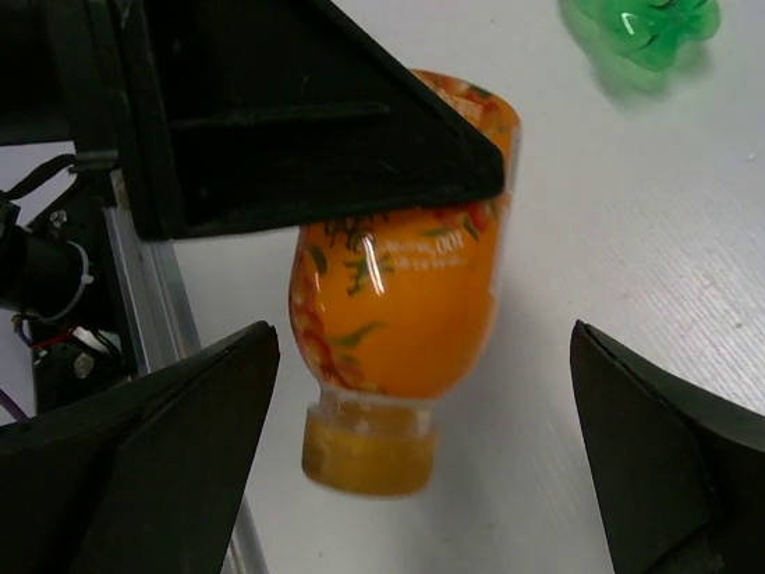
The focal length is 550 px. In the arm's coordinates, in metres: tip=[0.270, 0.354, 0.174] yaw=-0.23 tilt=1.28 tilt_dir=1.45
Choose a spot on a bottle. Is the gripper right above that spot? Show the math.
Bottle: pixel (392, 294)
Where the gripper would land: (423, 336)
Offset right in the picture ≈ -0.002 m
Offset up in the picture ≈ 0.007 m
Picture right, in the arm's axes = (cos(yaw), sin(yaw)) = (cos(-0.23), sin(-0.23)) = (0.974, -0.228)
Picture up, in the arm's axes = (-sin(yaw), cos(yaw)) = (0.228, 0.974)
Move = offset right × picture right + offset up × picture up = -0.002 × (0.974, -0.228) + 0.007 × (0.228, 0.974) = (0.000, 0.007) m
Target = tip + move = (0.270, 0.354) + (0.000, 0.007) = (0.270, 0.361) m
Distance to move = √(0.000² + 0.007²) = 0.007 m
Lined up (within 0.02 m)? 0.007 < 0.02, so yes
